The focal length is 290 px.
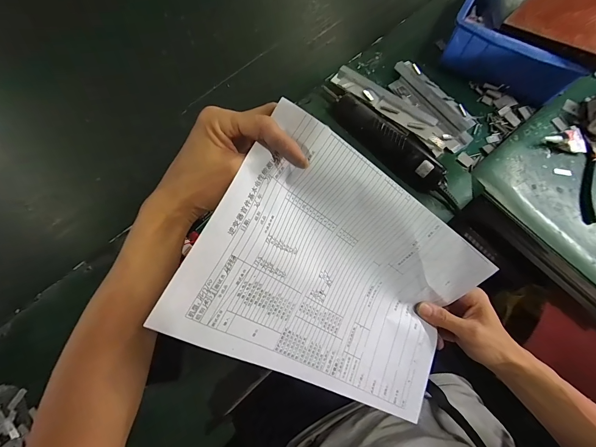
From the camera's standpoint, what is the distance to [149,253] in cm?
23.6

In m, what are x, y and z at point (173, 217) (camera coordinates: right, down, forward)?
(-0.102, -0.005, 0.238)

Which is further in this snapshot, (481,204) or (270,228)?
(481,204)

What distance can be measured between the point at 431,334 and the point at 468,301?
57 millimetres

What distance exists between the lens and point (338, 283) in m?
0.293

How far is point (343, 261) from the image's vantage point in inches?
11.55

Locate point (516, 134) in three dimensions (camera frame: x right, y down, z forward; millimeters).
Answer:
(341, -139, 452)

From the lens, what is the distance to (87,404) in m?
0.210

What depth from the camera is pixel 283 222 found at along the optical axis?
25.4 cm

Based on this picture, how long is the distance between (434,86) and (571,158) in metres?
0.231

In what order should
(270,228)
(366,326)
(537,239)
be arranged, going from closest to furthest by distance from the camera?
(270,228) → (366,326) → (537,239)

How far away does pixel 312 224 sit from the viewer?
274 mm

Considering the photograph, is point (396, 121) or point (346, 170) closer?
point (346, 170)

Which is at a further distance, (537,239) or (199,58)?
(199,58)

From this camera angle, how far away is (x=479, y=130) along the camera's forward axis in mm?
464

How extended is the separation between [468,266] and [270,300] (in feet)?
0.747

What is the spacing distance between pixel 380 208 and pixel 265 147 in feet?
0.413

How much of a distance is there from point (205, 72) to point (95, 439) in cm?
53.9

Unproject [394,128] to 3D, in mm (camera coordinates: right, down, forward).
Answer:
(147, -144, 438)

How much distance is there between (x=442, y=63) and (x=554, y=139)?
0.209 metres

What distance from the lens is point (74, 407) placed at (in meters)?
0.211

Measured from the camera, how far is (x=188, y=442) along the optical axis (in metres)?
0.341

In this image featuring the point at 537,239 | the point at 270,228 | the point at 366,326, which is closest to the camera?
the point at 270,228
